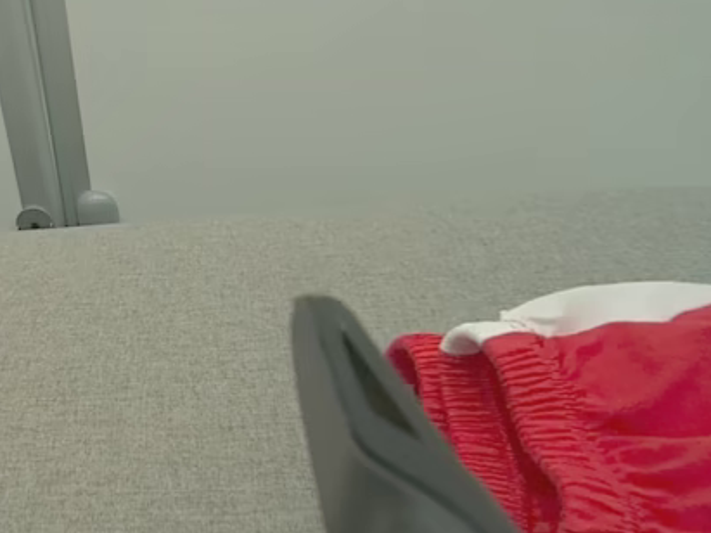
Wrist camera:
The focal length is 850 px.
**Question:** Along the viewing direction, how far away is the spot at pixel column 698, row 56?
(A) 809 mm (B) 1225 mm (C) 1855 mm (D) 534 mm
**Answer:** (A) 809 mm

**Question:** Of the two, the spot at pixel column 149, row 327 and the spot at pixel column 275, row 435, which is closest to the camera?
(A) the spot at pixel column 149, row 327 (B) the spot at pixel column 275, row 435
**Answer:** (B) the spot at pixel column 275, row 435

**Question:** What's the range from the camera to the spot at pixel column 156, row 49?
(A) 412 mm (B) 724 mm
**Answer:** (B) 724 mm

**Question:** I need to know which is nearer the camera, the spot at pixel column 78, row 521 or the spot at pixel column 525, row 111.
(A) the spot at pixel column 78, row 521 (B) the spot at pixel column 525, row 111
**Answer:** (A) the spot at pixel column 78, row 521

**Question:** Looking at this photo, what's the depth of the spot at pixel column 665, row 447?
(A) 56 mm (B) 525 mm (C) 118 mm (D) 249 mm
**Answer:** (D) 249 mm

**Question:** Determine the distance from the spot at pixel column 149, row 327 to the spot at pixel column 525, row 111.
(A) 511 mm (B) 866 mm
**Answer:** (A) 511 mm

